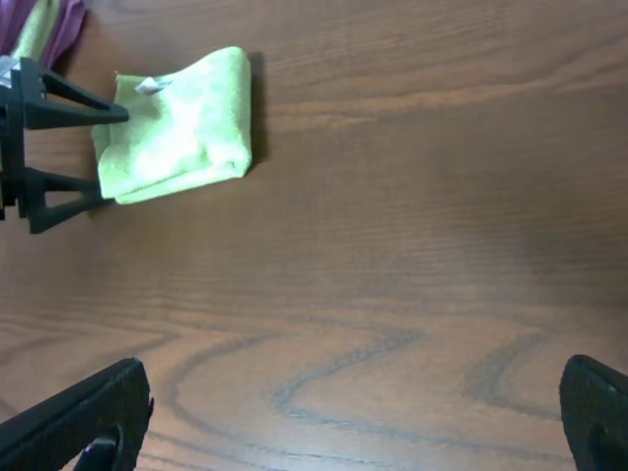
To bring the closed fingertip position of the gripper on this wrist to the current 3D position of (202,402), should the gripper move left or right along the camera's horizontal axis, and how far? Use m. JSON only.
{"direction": "left", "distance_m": 0.090}

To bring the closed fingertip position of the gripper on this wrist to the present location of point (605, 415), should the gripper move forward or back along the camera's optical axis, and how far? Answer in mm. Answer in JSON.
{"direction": "back", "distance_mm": 19}

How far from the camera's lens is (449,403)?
259mm

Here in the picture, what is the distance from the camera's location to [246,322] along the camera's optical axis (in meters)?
0.333

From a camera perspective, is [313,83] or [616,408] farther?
[313,83]

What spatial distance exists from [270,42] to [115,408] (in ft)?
1.375

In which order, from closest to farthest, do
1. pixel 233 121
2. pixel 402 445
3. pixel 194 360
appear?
pixel 402 445 < pixel 194 360 < pixel 233 121

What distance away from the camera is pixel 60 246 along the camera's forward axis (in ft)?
1.452

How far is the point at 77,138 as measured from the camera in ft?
1.627

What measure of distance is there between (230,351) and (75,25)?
0.503 metres

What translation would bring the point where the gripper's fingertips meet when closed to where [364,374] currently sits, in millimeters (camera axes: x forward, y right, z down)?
(191, 27, 60)

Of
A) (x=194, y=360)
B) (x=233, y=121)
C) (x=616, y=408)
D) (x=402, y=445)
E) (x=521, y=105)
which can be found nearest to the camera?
(x=616, y=408)

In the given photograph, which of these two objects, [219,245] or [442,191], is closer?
[442,191]

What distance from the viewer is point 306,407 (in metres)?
0.293

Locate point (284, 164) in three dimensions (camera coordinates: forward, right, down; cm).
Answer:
(37.3, -2.5, -6.2)

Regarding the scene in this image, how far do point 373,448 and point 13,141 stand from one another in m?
0.325

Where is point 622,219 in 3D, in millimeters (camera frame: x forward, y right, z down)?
(256, 198, -10)

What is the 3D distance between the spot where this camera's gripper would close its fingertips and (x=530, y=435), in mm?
202

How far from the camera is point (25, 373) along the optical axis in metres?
0.400

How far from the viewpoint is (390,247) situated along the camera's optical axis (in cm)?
31.0

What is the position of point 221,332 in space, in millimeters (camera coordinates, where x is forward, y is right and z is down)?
(339, -71, 76)

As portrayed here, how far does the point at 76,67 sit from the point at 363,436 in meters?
0.548

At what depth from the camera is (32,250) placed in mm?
457

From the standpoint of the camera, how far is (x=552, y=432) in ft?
0.763

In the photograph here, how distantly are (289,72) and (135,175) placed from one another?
0.171 metres

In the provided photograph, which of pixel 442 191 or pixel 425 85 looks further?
pixel 425 85

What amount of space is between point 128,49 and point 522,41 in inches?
17.34
